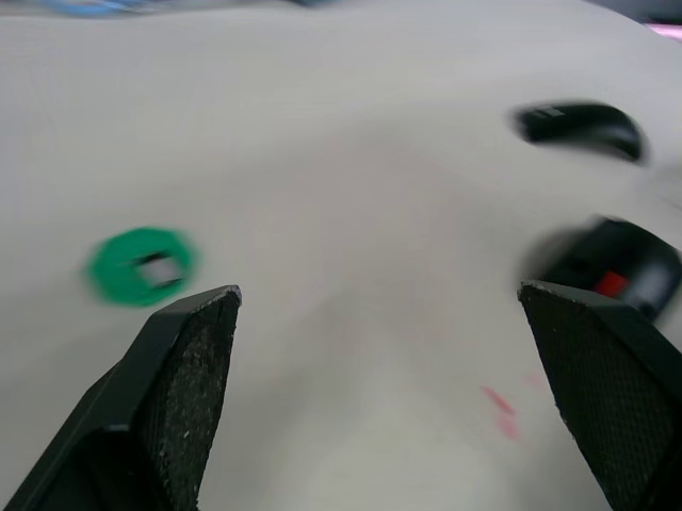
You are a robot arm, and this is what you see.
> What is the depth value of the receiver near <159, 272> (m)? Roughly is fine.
around 0.20m
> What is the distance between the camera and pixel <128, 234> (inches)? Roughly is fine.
around 8in
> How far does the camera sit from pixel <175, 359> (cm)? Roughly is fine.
around 7cm
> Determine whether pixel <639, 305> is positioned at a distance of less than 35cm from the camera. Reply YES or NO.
YES
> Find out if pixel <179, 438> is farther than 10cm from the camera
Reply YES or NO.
NO
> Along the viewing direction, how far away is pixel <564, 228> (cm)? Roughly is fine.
around 27cm
